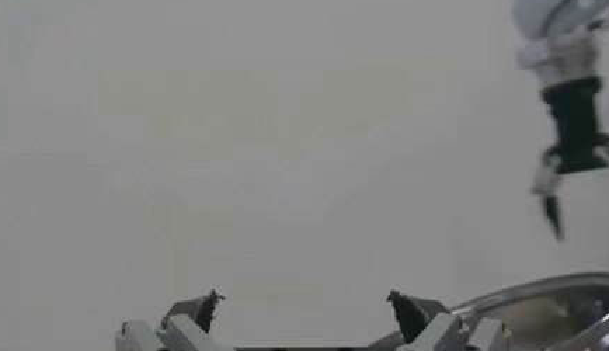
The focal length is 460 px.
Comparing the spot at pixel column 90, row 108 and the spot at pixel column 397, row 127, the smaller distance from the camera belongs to the spot at pixel column 90, row 108.
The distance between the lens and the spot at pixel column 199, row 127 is 77.1 cm.
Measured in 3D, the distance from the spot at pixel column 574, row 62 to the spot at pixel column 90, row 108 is 67.8 cm.
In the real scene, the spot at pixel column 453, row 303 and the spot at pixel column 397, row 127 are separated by 33.3 cm, point to point.
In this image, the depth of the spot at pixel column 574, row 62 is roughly 56.3 cm.
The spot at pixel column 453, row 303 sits 81.8 cm from the camera.
